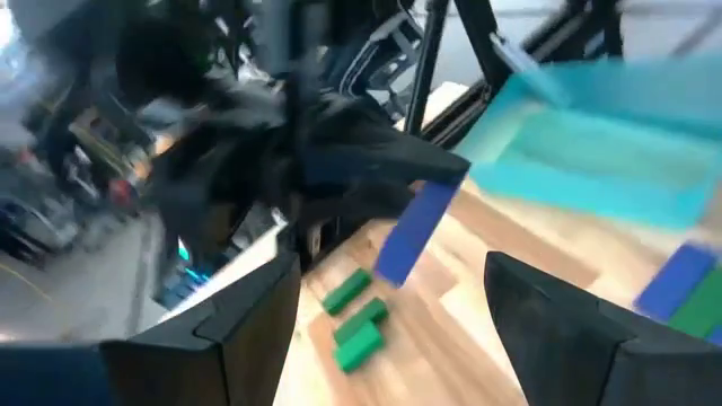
Prompt: If I wanted my jaws lined up with the purple-blue block located at (690, 263), how far would I slide sideways (cm)?
Response: right: 26.4 cm

Prompt: Is the separation between the green block located at (375, 311) and the tool tip below 18 cm? Write 1 for yes and 0 for no.
Response: 0

Prompt: Along the gripper's pointing direction, how far is the fingertip plane from the purple-blue block located at (690, 263) (cm)?
Response: ~17.3 cm

